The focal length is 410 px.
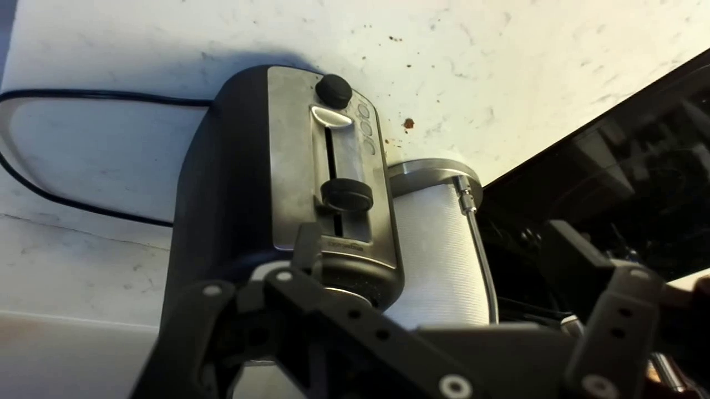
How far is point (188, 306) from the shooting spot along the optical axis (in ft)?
0.335

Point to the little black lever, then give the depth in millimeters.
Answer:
[347,194], 257 millimeters

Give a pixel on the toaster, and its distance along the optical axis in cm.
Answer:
(294, 177), 26.5 cm

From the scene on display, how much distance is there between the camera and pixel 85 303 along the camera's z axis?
47.4 cm

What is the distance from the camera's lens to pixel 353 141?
0.315m

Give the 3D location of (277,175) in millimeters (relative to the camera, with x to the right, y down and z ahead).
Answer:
(-52, -16, 262)

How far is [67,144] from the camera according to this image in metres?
0.387

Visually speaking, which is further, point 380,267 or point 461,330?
point 380,267

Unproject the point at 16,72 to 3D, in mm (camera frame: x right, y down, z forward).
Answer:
(-266, -101, 318)

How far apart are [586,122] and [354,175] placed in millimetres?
307

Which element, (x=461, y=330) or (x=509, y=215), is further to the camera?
(x=509, y=215)

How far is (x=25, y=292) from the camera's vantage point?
44.2cm

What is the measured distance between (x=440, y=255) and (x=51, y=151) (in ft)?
1.328

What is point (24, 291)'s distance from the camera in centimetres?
44.2

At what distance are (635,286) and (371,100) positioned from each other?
30.8 cm

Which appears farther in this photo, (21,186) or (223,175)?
(21,186)

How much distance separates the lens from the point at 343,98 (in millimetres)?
315

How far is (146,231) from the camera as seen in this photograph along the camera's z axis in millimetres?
523

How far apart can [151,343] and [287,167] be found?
37.2 cm
